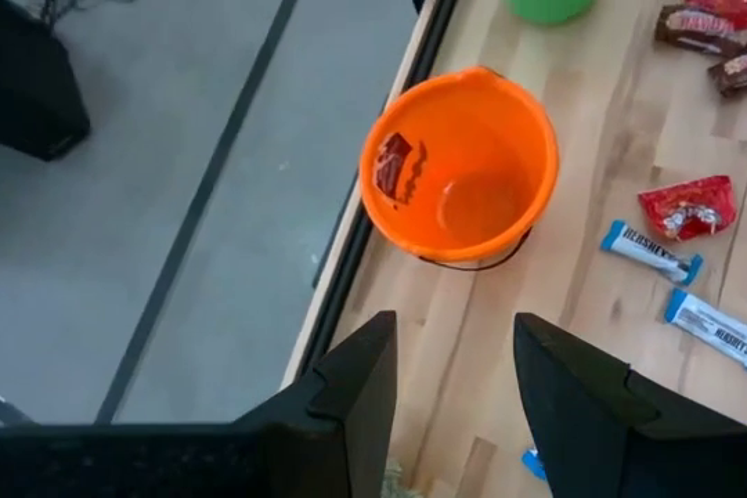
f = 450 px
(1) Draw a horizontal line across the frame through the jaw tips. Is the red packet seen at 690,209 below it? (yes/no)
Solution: No.
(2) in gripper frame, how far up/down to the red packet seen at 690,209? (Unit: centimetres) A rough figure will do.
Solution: 5 cm down.
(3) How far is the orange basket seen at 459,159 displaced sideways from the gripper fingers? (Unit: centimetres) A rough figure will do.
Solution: 4 cm right.
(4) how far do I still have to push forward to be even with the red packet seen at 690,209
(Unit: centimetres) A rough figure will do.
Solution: About 32 cm.
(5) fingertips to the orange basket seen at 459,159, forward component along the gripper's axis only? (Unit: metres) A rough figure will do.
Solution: About 0.39 m.
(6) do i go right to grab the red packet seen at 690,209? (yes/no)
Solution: Yes.
